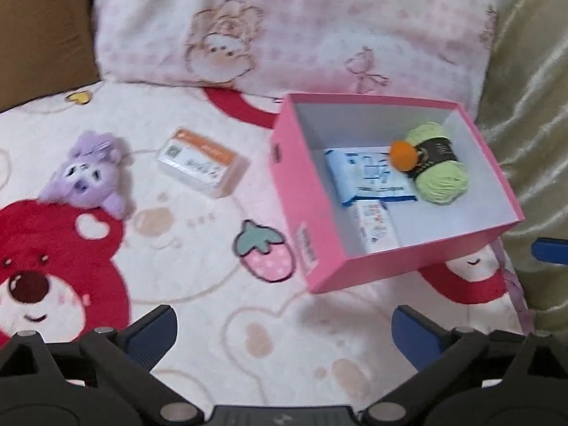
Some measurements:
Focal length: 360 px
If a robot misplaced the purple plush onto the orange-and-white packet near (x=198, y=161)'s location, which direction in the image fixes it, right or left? left
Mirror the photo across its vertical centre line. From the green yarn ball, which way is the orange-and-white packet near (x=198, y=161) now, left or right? right
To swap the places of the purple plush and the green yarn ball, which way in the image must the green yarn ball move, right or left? left
